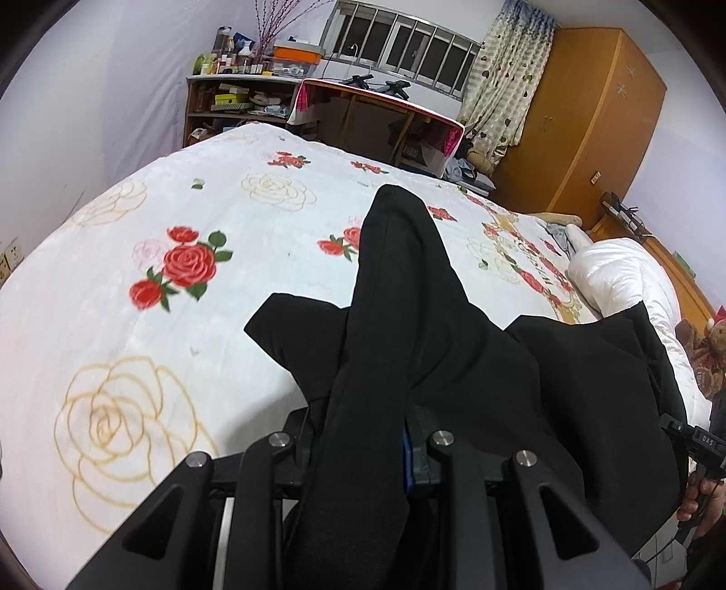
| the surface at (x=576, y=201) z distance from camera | 1124 millimeters |
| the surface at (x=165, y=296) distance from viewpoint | 285 millimeters |
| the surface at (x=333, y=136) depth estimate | 1501 millimeters |
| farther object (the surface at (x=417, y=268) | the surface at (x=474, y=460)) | the surface at (x=417, y=268) |
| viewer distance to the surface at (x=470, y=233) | 777 millimeters |
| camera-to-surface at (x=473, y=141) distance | 1592 millimeters |
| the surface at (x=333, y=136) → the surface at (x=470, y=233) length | 1231 millimeters |
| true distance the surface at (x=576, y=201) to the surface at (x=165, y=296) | 1789 millimeters |
